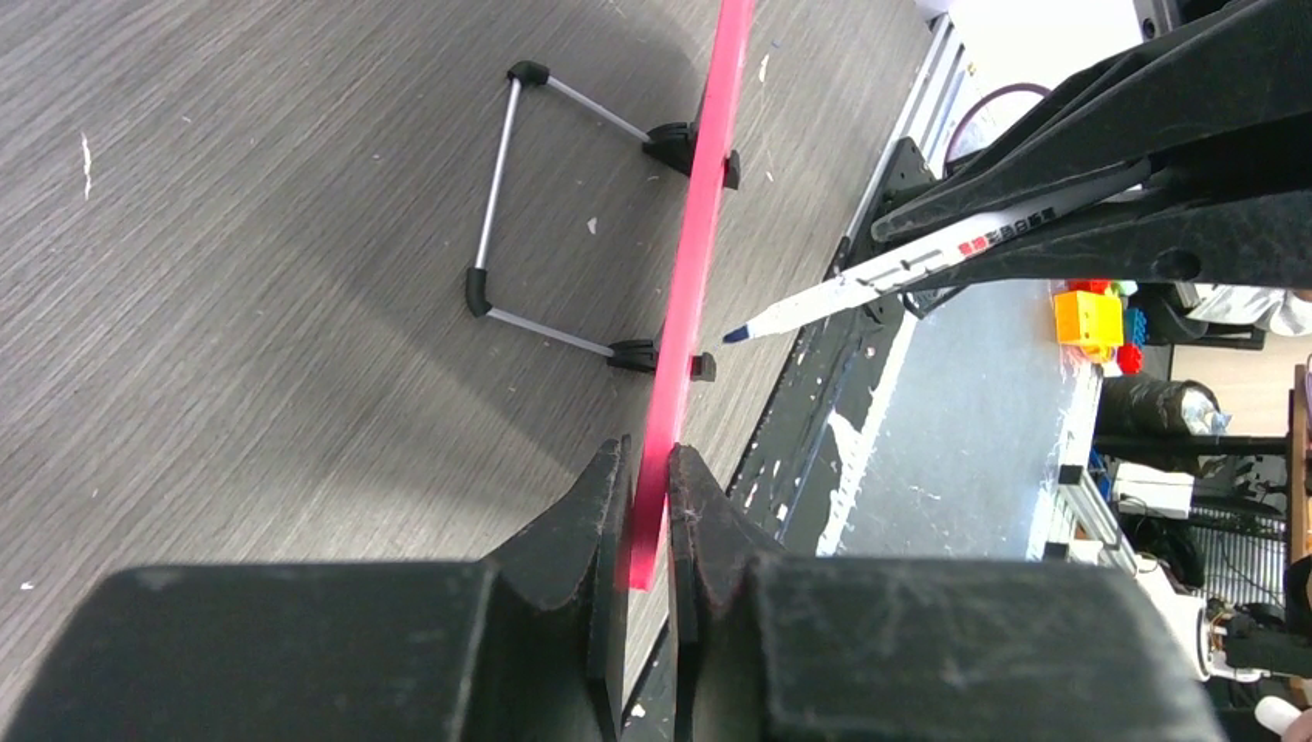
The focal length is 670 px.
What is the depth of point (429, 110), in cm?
35.2
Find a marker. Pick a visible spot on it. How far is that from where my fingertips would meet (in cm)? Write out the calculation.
Where the fingertips would meet: at (644, 455), depth ≈ 14.9 cm
Marker: at (932, 254), depth ≈ 17.7 cm
Ahead = object depth − fingertip depth = 17.7 − 14.9 = 2.8 cm
Right of the fingertips ≈ 7.6 cm
Down from the fingertips ≈ -5.0 cm
Distance = √(ahead² + right² + down²) = √(2.8² + 7.6² + (-5.0)²) = 9.5 cm
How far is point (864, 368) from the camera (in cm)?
59.1
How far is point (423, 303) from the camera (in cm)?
34.2
